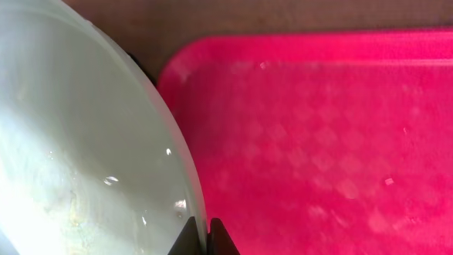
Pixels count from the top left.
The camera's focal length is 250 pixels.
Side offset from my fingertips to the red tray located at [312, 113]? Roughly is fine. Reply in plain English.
Should be 3 inches to the right.

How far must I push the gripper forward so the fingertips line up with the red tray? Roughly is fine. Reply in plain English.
4 inches from the fingertips.

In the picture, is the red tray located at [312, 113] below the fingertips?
No.

